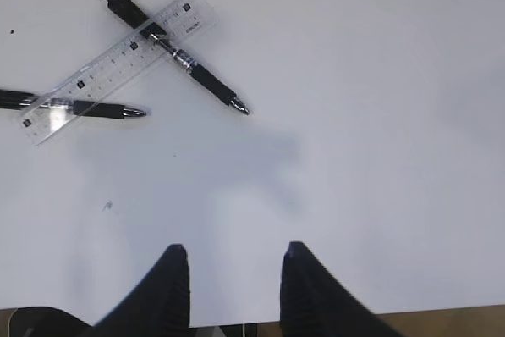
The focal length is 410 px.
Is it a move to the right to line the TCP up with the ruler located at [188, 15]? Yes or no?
No

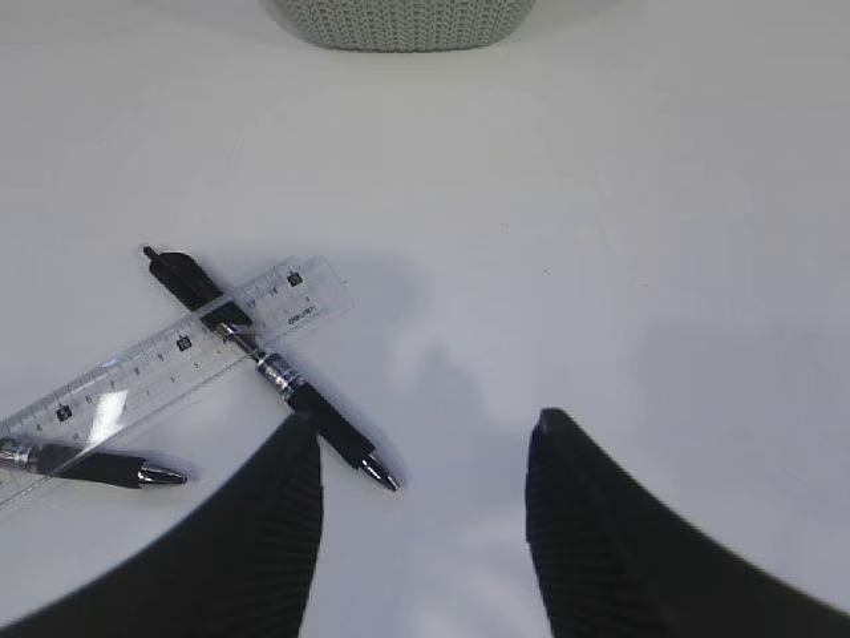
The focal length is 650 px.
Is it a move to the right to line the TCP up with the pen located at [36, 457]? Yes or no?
No

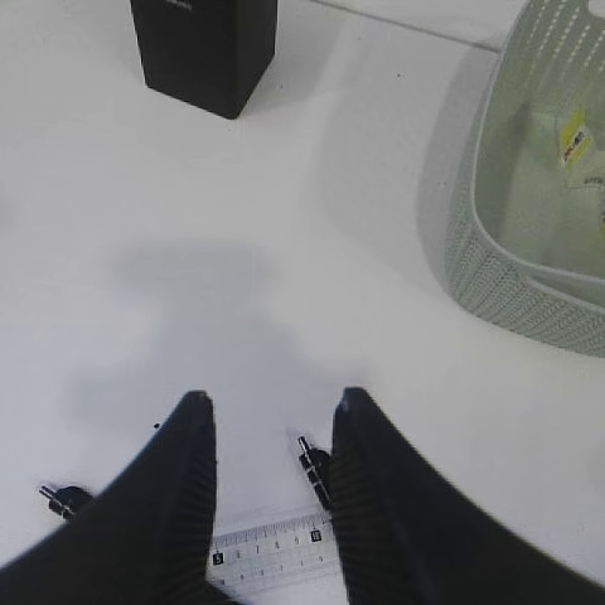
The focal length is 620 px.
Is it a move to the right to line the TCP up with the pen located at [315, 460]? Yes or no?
Yes

